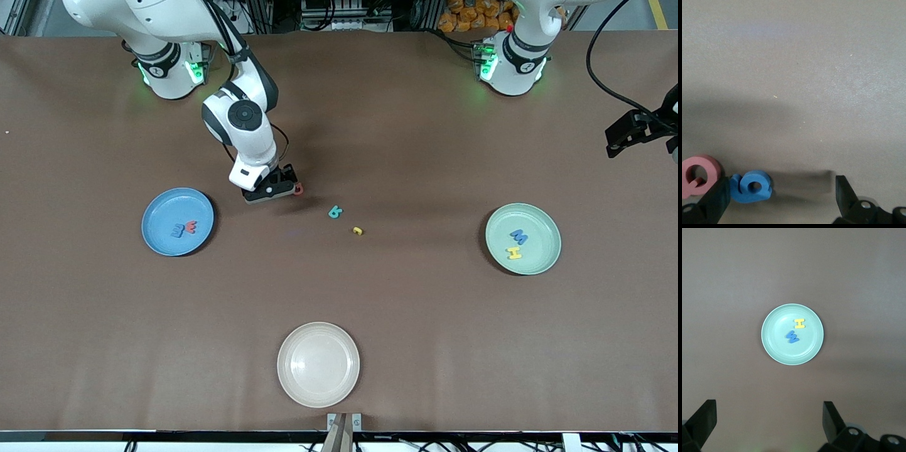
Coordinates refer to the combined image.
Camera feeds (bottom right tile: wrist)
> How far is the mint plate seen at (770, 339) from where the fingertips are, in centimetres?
My estimate: 44.6 cm.
